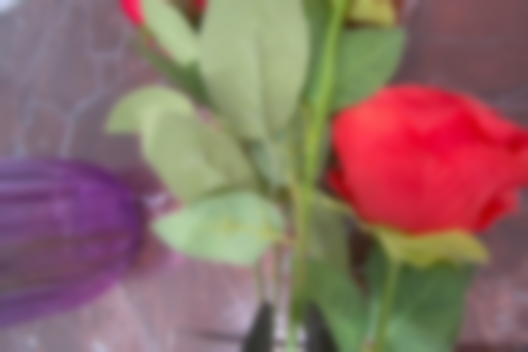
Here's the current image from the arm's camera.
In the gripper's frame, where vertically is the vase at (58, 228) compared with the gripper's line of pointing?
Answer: 10mm up
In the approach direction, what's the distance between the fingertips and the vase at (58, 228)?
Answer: 45mm
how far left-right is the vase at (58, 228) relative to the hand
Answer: 137mm left
